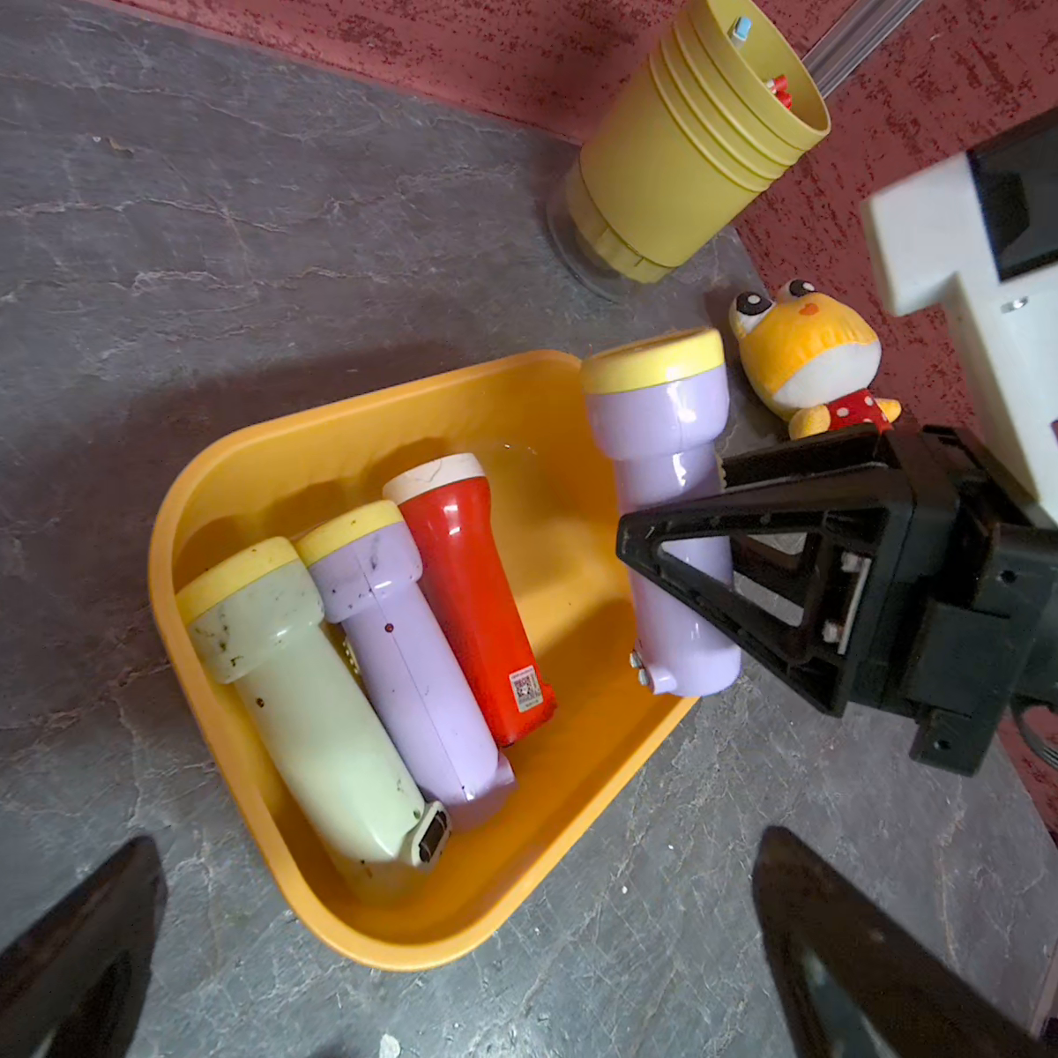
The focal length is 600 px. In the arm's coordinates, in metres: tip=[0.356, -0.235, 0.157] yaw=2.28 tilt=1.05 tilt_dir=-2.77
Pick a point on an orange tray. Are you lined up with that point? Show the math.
Orange tray: pixel (396, 934)
Spot straight below the gripper: (306, 863)
Offset right in the image ≈ 0.032 m
Offset up in the image ≈ -0.017 m
Image right, in the arm's axes = (cos(yaw), sin(yaw)) = (cos(2.28), sin(2.28)) = (-0.651, 0.759)
Image up, in the arm's axes = (-sin(yaw), cos(yaw)) = (-0.759, -0.651)
Move = offset right · image right + offset up · image up = 0.032 · (-0.651, 0.759) + (-0.017) · (-0.759, -0.651) = (-0.008, 0.035) m
Goal = tip + move = (0.356, -0.235) + (-0.008, 0.035) = (0.348, -0.200) m
Distance to move = √((-0.008)² + 0.035²) = 0.036 m
Lined up (within 0.02 m)? 0.036 ≥ 0.02, so no
